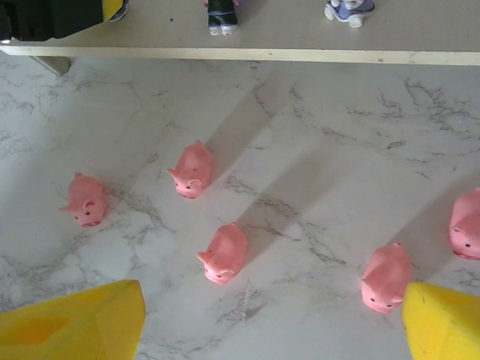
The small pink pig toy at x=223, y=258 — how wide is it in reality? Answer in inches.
1.7 inches
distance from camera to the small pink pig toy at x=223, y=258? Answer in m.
0.256 meters
